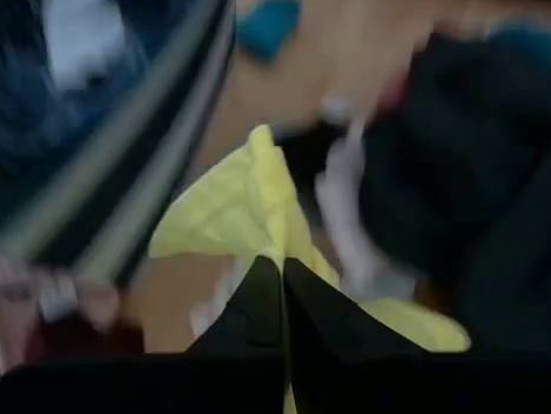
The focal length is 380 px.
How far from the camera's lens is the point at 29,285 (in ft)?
1.305

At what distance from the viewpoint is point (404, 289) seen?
0.401 meters

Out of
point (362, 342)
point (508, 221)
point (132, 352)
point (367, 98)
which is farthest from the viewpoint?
point (367, 98)

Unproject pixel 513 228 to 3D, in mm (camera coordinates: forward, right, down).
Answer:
(317, 191, 18)

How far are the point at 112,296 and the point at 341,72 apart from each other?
16.30 inches

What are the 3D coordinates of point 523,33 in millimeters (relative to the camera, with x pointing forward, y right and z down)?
(539, 335, -235)

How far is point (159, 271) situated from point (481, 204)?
0.329 m

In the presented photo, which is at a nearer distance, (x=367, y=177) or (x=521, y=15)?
(x=367, y=177)

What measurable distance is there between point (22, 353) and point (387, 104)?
512 millimetres

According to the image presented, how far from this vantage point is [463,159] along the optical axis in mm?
317

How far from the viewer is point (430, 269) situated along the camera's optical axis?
0.392m

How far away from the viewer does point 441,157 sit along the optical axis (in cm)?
33.2

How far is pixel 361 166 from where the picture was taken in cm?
41.6

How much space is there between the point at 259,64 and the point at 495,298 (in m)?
0.407

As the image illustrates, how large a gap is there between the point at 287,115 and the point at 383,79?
142mm

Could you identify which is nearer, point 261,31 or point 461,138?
point 461,138

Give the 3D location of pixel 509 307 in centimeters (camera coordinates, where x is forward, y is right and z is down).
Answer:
(35.0, 20.7, 8.9)

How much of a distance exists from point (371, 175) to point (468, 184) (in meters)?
0.087

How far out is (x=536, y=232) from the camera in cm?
31.8

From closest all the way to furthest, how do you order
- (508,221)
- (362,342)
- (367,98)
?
(362,342), (508,221), (367,98)

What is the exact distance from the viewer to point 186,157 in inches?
14.71

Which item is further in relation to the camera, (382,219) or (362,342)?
(382,219)

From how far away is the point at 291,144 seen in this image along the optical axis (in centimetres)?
45.3
